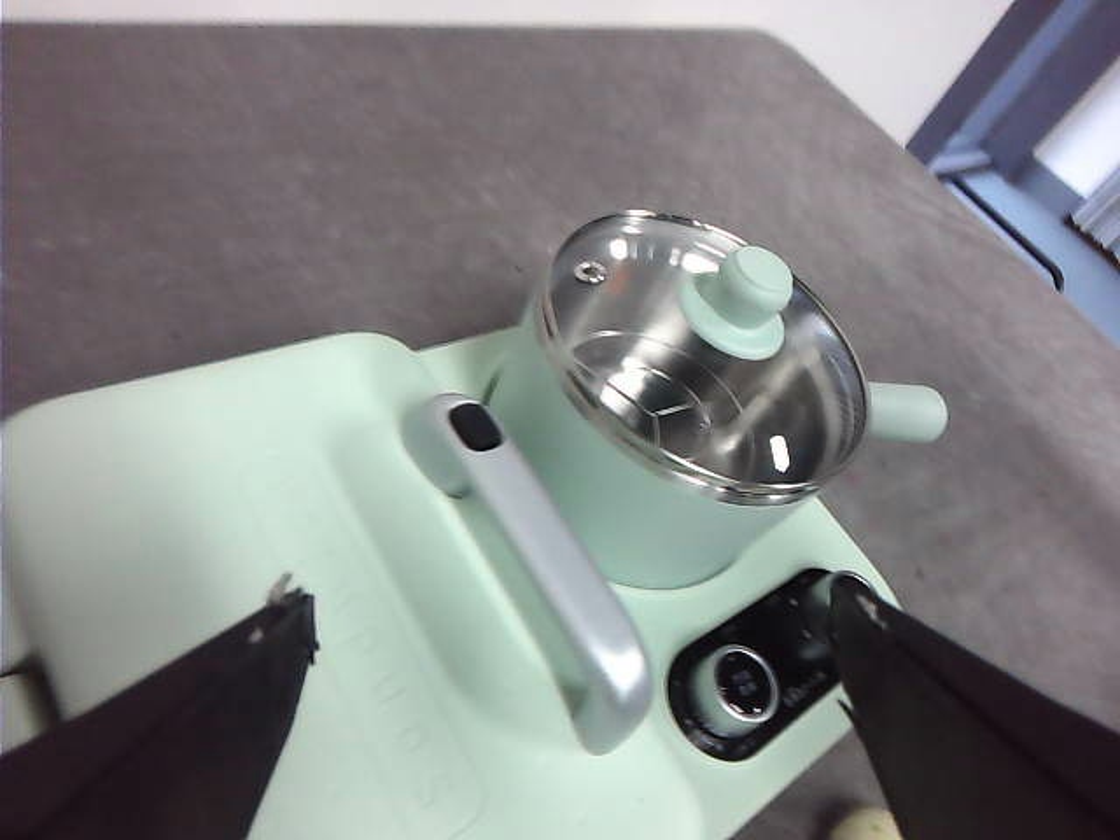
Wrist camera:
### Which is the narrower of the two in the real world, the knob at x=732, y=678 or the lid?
The knob.

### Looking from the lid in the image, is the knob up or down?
Down.

